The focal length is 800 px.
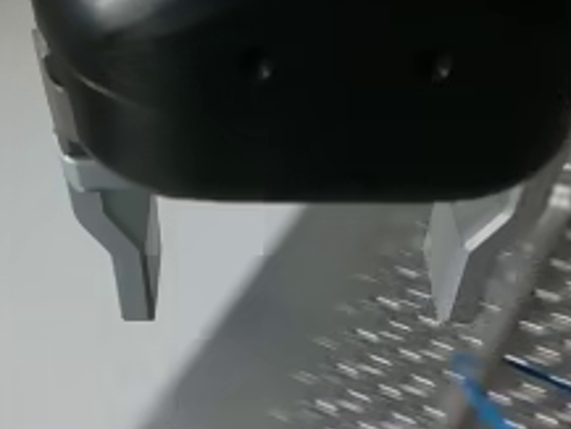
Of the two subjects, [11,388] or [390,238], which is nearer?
[11,388]

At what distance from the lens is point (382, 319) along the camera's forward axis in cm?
35.9

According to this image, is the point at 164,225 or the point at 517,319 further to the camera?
the point at 164,225

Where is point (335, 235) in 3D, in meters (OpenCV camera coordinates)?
(0.024, 0.010, 0.389)

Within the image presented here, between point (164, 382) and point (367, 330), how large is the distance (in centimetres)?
9.2

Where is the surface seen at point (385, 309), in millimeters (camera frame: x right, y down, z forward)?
(45, 43, 363)

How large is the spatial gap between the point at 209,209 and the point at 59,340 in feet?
0.325

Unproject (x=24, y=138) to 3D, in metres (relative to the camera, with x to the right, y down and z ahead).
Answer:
(-0.141, -0.041, 0.429)

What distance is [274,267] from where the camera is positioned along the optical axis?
0.377 meters

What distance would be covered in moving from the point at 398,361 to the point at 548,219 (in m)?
0.157

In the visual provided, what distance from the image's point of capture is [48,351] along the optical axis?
0.347 meters

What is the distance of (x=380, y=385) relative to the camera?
0.339 m

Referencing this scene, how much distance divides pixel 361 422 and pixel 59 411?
127mm

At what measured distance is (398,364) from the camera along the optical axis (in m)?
0.346

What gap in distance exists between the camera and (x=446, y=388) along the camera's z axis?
34.0cm

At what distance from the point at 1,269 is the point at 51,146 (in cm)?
8.4

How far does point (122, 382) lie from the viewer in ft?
1.107

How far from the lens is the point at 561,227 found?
0.205 m

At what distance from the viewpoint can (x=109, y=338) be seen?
1.153ft

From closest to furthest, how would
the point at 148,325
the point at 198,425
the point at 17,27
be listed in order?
the point at 198,425, the point at 148,325, the point at 17,27

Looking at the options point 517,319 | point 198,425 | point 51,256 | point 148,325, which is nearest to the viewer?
point 517,319

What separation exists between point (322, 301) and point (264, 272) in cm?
3.1
